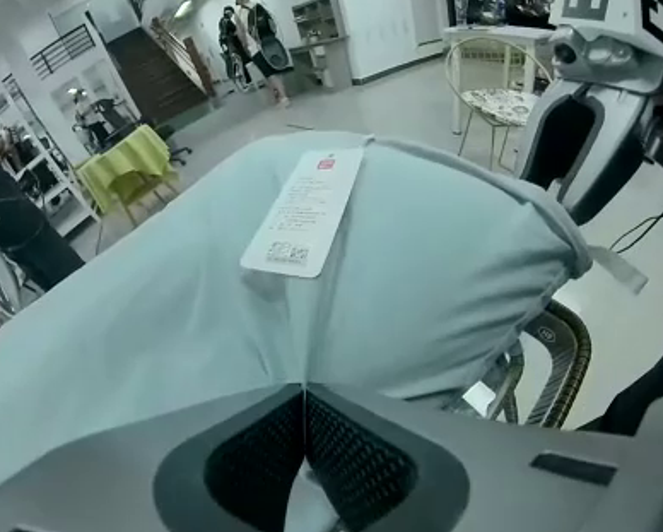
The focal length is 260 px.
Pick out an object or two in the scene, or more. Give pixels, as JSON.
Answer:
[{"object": "pillowcase", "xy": [192, 315]}]

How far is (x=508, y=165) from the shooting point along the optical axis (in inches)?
55.98

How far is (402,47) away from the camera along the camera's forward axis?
3.21 m

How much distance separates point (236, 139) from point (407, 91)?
2.12 metres

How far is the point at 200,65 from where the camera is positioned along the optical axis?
388.0 cm

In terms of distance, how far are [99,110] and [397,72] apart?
4.02 metres

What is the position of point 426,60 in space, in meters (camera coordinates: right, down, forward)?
(1.708, -3.503, 3.615)

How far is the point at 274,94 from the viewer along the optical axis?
10.788ft

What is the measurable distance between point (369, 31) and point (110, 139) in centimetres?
348.5

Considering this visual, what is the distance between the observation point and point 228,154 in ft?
8.10

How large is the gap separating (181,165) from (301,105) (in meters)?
1.73

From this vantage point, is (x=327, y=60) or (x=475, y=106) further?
(x=327, y=60)

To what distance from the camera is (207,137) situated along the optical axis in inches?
122.88

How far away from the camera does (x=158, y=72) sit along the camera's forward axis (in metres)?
3.95

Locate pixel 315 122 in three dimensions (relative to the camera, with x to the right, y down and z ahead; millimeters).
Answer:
(-154, -1534, 2517)

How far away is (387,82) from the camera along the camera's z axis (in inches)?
118.69
